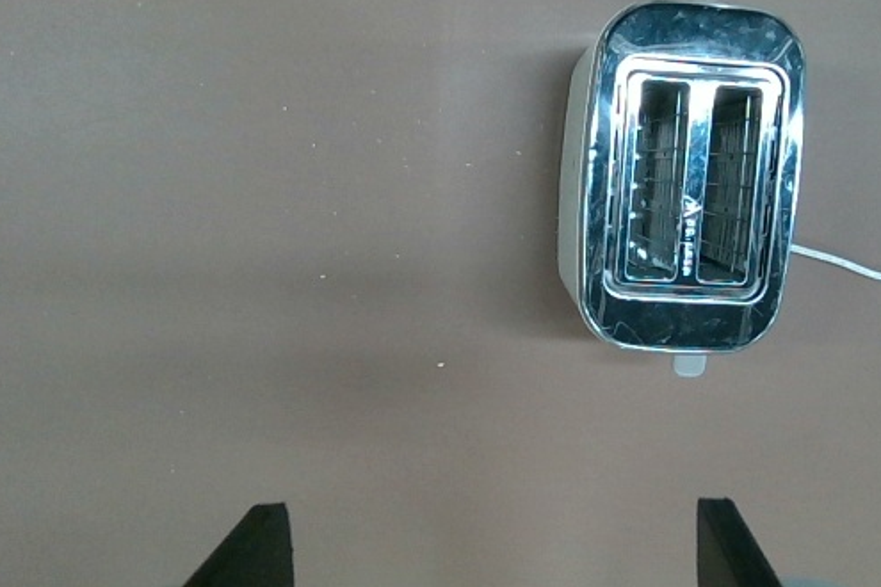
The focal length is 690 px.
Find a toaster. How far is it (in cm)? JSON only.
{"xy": [680, 166], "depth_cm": 48.6}
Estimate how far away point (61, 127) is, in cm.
61.8
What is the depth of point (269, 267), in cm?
64.8
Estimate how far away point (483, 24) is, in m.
0.631
